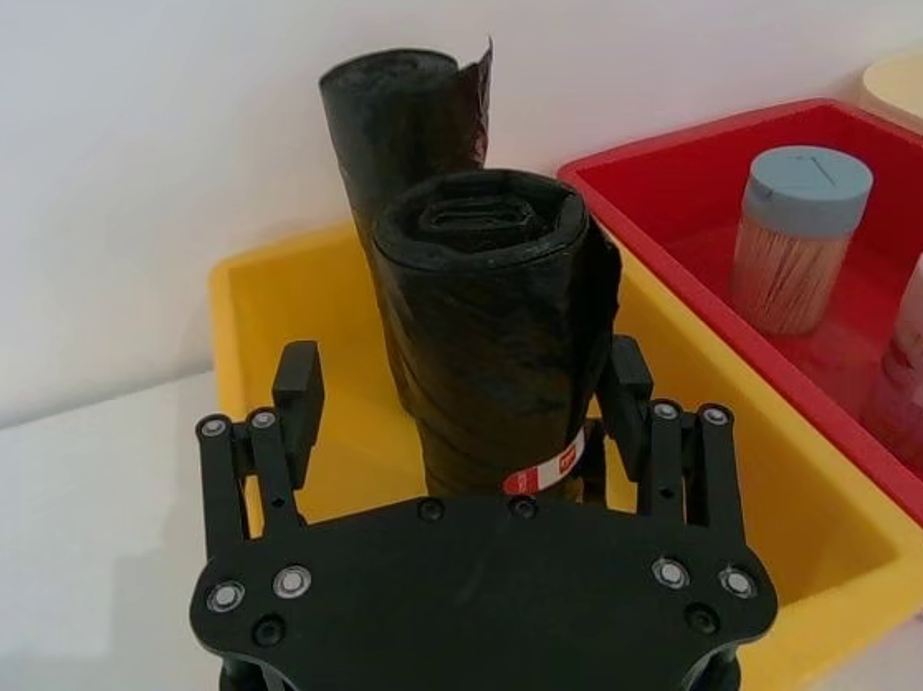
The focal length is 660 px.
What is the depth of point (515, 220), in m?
0.14
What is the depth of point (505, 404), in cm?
15.4
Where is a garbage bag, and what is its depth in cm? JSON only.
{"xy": [497, 265], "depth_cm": 13.1}
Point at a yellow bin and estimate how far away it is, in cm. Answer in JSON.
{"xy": [885, 574], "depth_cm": 16.5}
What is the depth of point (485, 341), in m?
0.14
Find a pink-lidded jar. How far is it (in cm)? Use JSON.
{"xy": [918, 409], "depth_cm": 24.8}
